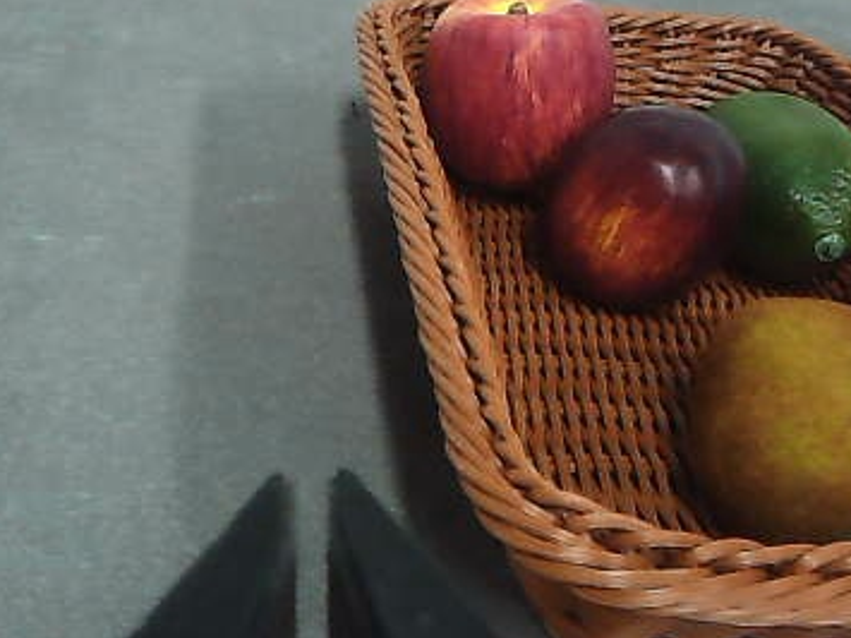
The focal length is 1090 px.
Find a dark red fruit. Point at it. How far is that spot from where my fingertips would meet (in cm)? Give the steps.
Where the fingertips would meet: at (321, 505), depth ≈ 12.3 cm
Dark red fruit: at (643, 197), depth ≈ 32.5 cm
Forward = object depth − fingertip depth = 32.5 − 12.3 = 20.2 cm
Right of the fingertips ≈ 9.8 cm
Down from the fingertips ≈ -4.3 cm
Distance = √(forward² + right² + down²) = √(20.2² + 9.8² + (-4.3)²) = 22.9 cm
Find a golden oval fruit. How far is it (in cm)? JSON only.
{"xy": [818, 418], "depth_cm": 25.2}
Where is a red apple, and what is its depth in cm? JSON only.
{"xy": [516, 80], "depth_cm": 36.7}
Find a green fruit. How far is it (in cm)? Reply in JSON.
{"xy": [799, 178], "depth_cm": 35.2}
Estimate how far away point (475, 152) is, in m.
0.39
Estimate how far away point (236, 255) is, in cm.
37.2
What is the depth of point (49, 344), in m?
0.32
